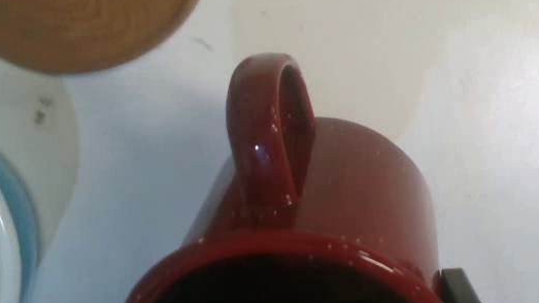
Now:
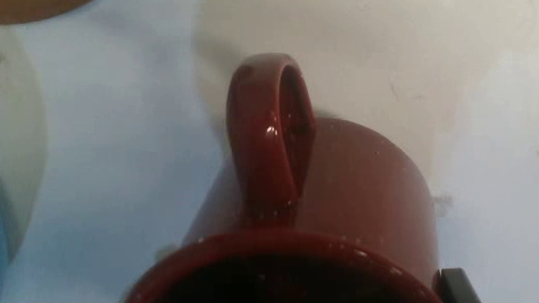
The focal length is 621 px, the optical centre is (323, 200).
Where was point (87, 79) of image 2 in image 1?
[118, 120]
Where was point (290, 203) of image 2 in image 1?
moved
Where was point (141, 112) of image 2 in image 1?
[159, 148]
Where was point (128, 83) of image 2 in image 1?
[150, 125]
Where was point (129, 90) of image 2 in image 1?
[151, 130]
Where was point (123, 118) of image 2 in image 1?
[143, 151]
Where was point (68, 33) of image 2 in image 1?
[107, 84]
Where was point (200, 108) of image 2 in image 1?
[206, 147]
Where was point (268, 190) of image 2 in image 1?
moved
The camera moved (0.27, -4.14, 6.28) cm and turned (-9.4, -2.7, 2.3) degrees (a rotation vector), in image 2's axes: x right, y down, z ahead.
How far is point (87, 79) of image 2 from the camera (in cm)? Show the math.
In image 1: (118, 120)
Lens distortion: small
Corrected for the turn = (118, 120) rotated by (9.4, 2.7, -2.3) degrees = (138, 23)
Shift in y = 23 − 79 = -56 px
Pixels from centre = 23 − 200 = -177 px
Depth = (focal length × move down − pixels from centre × move ahead) ÷ shift = (621 × (-4.14) − (-177) × 6.28) ÷ (-56) = (-2570.94 − (-1111.56)) ÷ (-56) = -1459.38 ÷ (-56) = 26.1 cm
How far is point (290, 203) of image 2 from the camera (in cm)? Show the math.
In image 1: it moved, so can't triangulate
Depth ≈ 14.5 cm
